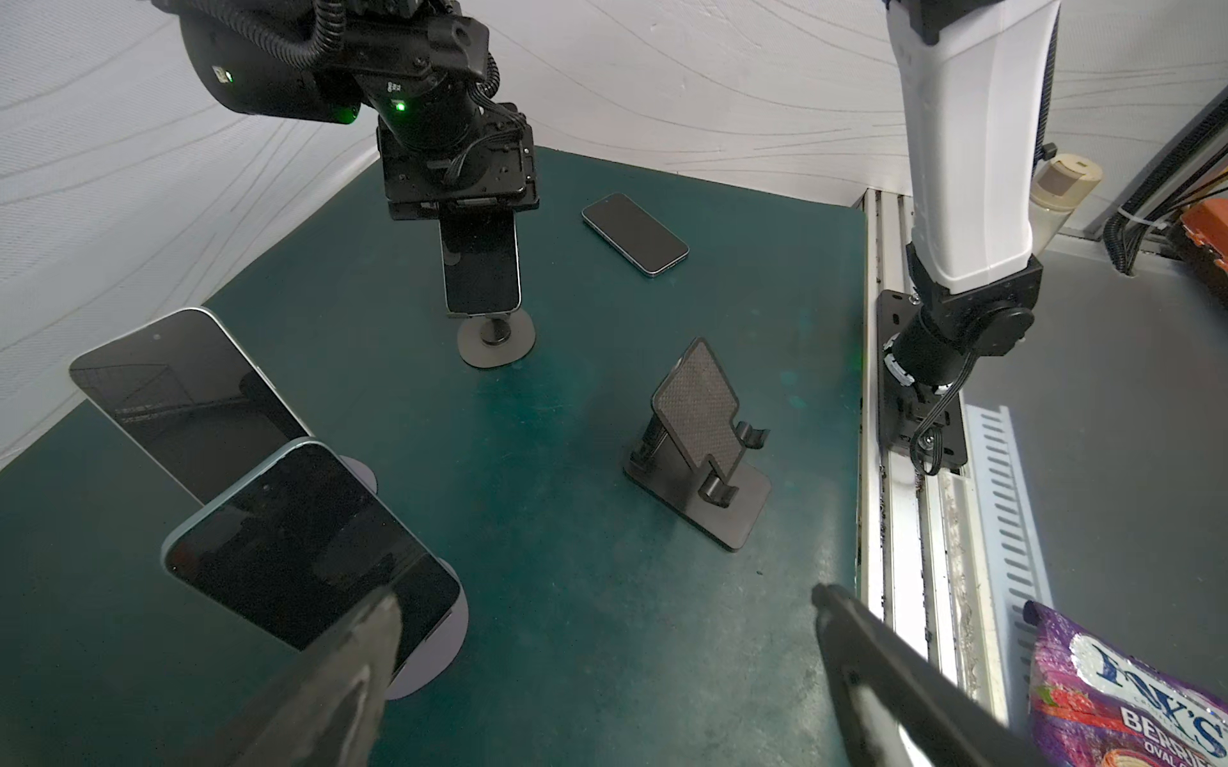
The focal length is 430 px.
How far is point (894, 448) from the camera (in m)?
0.39
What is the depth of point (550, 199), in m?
0.60
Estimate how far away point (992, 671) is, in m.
0.29
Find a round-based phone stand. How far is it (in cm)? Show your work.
Location: (496, 339)
Edge pixels: (458, 346), (535, 333)
Size in pixels = sqrt((535 - 458)**2 + (346 - 333)**2) = 78 px
True size ~ 8.2 cm
Distance from the camera = focal length * true size / size in pixels = 430 * 8.2 / 78 = 45.2 cm
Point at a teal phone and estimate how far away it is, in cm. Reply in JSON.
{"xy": [296, 541], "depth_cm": 20.4}
